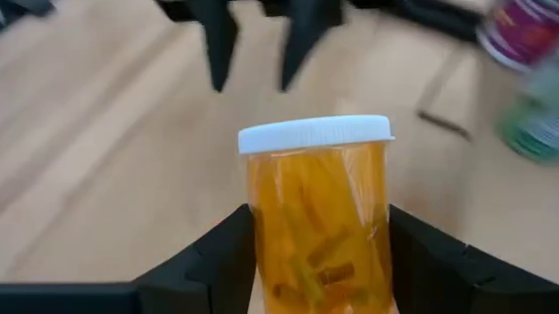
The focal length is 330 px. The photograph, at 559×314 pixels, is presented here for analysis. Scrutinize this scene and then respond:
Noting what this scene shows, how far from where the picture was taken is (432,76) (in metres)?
0.467

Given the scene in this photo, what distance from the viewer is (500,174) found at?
0.382 meters

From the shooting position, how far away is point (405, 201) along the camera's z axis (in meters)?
0.348

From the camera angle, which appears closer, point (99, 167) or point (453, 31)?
point (99, 167)

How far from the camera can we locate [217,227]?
0.277 feet

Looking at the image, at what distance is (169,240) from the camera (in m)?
0.299

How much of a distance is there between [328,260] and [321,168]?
0.024m

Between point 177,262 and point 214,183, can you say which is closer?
point 177,262

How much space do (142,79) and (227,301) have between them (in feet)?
1.283

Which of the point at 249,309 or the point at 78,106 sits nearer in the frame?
the point at 249,309

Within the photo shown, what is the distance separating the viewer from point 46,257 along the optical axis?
280 millimetres

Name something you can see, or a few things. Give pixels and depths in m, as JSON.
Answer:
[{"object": "orange bottle", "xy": [320, 219], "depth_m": 0.084}]

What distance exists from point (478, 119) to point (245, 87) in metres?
0.312

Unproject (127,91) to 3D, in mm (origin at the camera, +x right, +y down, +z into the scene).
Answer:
(-181, -78, 390)

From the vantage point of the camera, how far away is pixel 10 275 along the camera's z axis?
26.9cm

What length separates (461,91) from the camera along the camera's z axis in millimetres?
456

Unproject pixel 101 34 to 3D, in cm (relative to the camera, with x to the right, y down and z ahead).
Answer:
(-23.9, -16.4, 43.9)

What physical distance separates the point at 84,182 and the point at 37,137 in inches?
3.12
